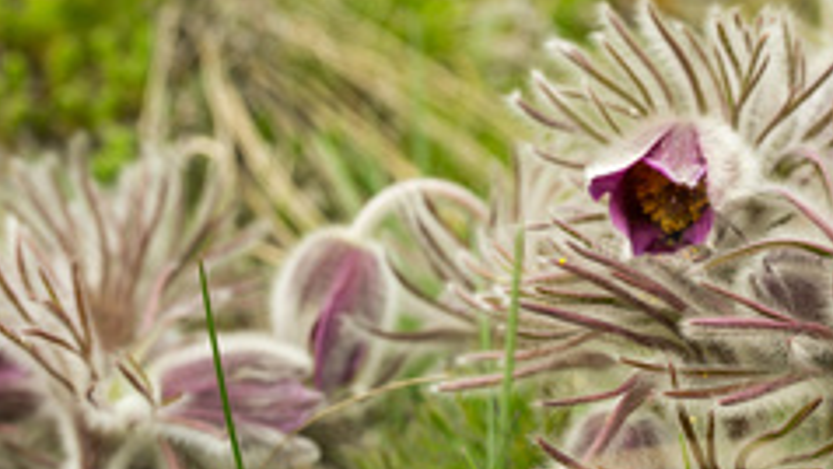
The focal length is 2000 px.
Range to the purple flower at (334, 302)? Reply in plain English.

Relative to the camera, the purple flower at (334, 302) sits at a depth of 0.440 m.

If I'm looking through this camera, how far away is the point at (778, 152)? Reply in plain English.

The distance between the lens and the point at (778, 152) is 0.380 m.

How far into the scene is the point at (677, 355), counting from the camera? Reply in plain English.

The camera's distance to the point at (677, 355) comes out to 0.367 m.

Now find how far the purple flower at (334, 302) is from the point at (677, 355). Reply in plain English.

The real-world distance between the point at (677, 355) and the purple flower at (334, 302) is approximately 0.106 m.

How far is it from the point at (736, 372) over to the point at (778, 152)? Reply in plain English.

The segment joining the point at (736, 372) and the point at (778, 152) has a length of 0.047 m.

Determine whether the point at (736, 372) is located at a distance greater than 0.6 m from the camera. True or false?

false

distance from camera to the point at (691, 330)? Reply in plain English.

The point at (691, 330) is at a depth of 0.356 m.

